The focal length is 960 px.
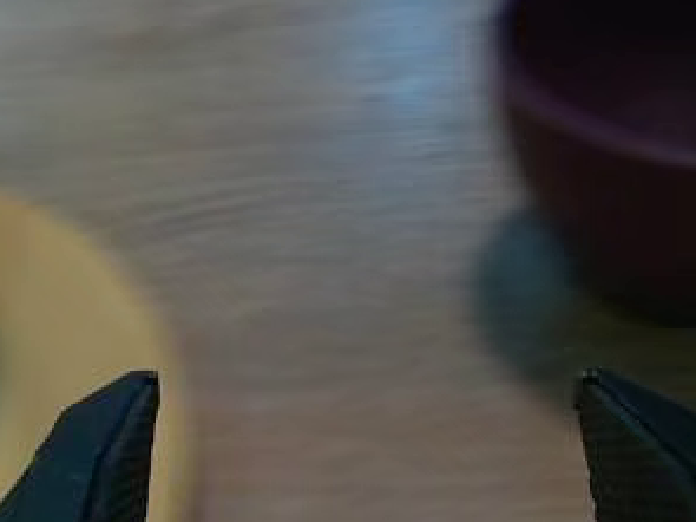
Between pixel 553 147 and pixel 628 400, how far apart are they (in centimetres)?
9.2

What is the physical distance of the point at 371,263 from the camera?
235 millimetres

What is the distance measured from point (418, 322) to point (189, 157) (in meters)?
0.092

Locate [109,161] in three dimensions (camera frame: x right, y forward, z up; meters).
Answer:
(-0.069, 0.274, 0.029)

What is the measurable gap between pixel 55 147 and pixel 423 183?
0.362ft

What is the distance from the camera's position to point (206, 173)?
26.5 cm

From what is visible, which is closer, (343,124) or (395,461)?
(395,461)

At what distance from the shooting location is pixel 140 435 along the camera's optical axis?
93 mm

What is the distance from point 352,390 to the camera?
20.5 cm

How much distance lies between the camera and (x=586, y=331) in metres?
0.216

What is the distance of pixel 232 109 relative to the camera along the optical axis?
289mm

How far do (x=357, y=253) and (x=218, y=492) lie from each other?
0.244ft

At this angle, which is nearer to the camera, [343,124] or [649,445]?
[649,445]

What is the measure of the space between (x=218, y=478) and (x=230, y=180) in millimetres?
98

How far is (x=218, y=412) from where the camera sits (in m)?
0.201

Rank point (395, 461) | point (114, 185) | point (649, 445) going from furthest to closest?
point (114, 185), point (395, 461), point (649, 445)

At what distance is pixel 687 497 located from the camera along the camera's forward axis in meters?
0.082

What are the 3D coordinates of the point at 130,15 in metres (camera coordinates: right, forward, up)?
(-0.078, 0.340, 0.087)

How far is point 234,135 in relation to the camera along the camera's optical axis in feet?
0.913

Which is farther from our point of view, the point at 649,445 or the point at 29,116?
the point at 29,116

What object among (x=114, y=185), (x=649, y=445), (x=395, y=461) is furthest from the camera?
(x=114, y=185)

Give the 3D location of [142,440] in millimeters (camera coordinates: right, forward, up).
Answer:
(-21, 94, -18)

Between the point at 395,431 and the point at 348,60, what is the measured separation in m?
0.146
